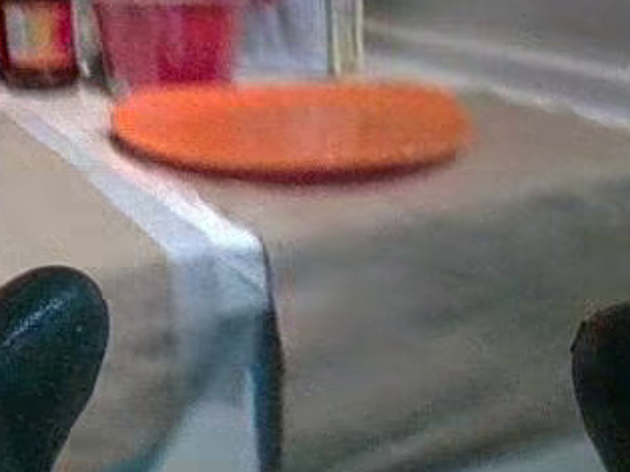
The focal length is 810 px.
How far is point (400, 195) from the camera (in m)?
0.405
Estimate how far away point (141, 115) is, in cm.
51.9
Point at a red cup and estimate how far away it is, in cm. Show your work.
Position in the image: (163, 35)
Endpoints: (101, 39), (240, 36)
Span in the image = √((240 - 101)² + (39 - 36)²) = 139 px
True span ≈ 10.7 cm
Depth = focal length · true span / span in the image = 810 · 10.7 / 139 = 62.4 cm
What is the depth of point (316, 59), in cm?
71.2
